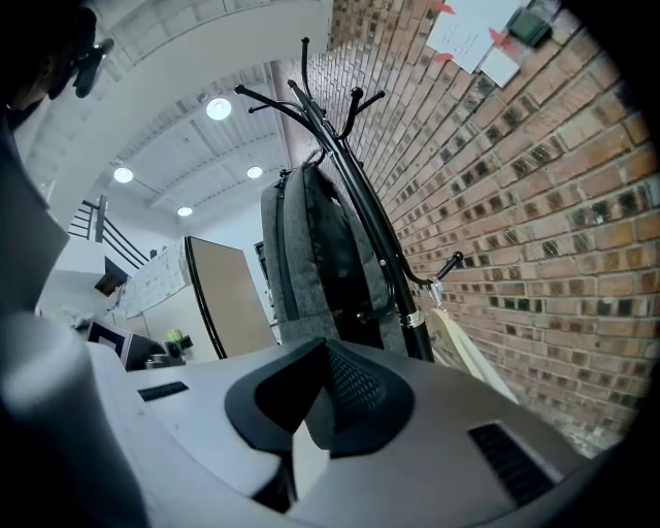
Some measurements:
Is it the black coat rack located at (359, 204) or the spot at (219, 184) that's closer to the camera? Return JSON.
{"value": "black coat rack located at (359, 204)"}
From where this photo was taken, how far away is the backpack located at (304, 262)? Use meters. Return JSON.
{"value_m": 0.161}
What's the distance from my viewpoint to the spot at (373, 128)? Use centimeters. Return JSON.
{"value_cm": 69.4}
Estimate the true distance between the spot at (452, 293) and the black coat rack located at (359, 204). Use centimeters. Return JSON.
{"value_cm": 73.9}
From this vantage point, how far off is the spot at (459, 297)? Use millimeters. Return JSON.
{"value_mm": 613}
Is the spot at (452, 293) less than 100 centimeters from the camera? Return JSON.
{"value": true}
